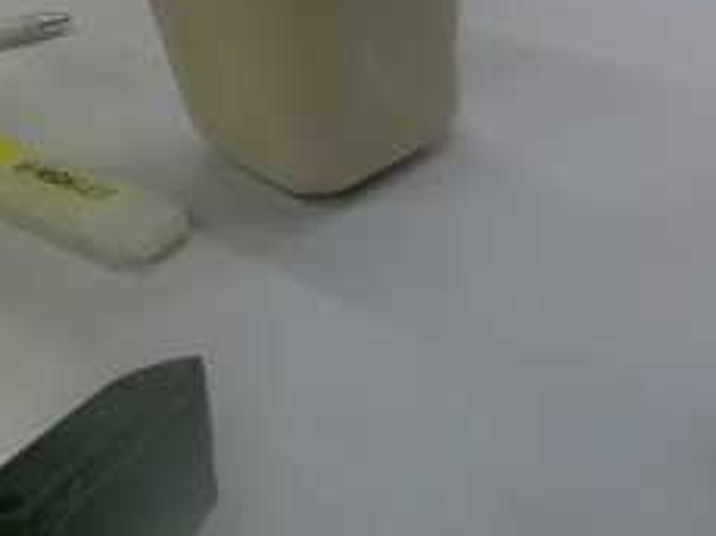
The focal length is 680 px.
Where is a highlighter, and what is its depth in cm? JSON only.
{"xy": [88, 210], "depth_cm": 20.7}
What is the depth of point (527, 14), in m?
0.342
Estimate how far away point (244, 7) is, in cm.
17.9
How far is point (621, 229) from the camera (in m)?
0.214
